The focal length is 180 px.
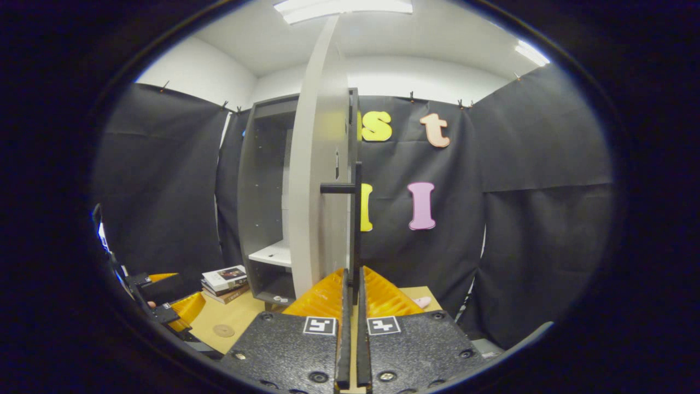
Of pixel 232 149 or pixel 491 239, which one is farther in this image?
pixel 232 149

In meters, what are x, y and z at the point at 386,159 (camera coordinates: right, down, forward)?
(0.211, -0.279, 1.002)

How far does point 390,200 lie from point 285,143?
65.3 centimetres

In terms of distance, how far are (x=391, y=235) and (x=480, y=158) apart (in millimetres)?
788

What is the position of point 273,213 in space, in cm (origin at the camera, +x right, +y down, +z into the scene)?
(-29.6, 5.2, 61.7)

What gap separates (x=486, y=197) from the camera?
0.827 meters

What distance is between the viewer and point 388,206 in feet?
3.224

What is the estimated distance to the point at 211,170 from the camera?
86.4 cm

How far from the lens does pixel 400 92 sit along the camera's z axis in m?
1.008

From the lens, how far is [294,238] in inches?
4.10

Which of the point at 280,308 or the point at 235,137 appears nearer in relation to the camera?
the point at 280,308

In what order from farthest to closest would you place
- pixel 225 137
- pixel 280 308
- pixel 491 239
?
pixel 225 137 > pixel 491 239 > pixel 280 308

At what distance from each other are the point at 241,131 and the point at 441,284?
1.787m

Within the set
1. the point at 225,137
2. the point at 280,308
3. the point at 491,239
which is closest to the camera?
the point at 280,308

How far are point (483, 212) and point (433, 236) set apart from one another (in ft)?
1.215

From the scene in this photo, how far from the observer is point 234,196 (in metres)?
0.947

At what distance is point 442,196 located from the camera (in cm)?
92.1

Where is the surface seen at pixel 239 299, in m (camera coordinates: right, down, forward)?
(-0.516, 0.514, 0.567)

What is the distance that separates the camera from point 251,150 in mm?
485

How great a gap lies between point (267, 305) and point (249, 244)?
1.153 ft

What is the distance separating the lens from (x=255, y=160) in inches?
20.02

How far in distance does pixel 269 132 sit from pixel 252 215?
349mm

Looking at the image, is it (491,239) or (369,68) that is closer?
(491,239)
